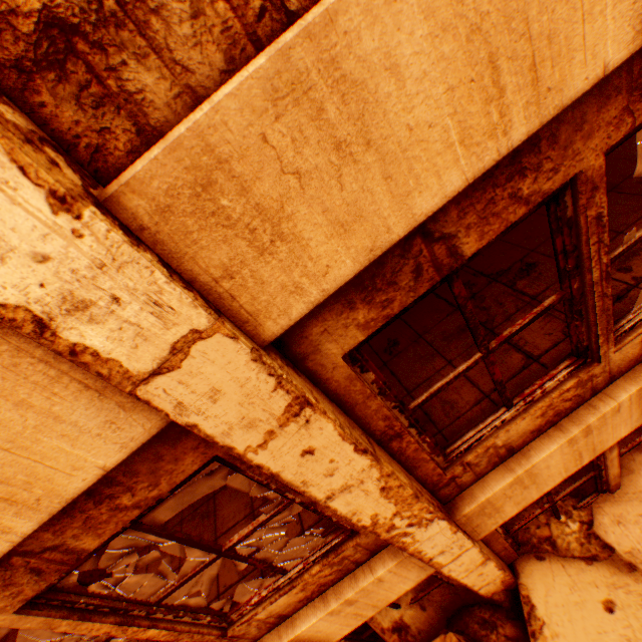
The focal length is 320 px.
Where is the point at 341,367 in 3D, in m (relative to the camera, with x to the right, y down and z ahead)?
(0.10, 0.23, 1.55)

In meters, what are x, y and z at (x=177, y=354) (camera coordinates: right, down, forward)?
(-0.46, 0.11, 1.03)

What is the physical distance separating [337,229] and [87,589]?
8.19ft

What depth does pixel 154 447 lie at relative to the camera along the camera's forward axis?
4.69ft

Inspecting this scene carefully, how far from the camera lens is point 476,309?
3766 mm

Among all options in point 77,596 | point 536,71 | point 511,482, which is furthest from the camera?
point 511,482

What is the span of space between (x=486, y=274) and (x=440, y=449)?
8.41ft

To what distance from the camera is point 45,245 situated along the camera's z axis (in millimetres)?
784

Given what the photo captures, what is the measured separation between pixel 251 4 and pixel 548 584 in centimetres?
537

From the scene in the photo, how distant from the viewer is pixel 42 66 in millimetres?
779

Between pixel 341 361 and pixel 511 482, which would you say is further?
pixel 511 482

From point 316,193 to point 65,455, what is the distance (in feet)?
4.21

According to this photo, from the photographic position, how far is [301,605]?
2.68 m

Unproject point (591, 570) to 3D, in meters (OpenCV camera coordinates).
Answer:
(3.02, 2.78, 3.58)

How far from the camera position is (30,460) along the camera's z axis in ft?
3.70

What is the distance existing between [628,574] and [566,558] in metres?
0.54

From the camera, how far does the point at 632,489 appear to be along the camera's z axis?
382 cm

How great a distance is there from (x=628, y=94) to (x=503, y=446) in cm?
222

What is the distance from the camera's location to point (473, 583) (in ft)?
10.6

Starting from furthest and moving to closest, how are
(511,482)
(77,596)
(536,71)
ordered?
(511,482) > (77,596) > (536,71)

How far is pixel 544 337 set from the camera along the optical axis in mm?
3113

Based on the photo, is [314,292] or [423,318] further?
[423,318]
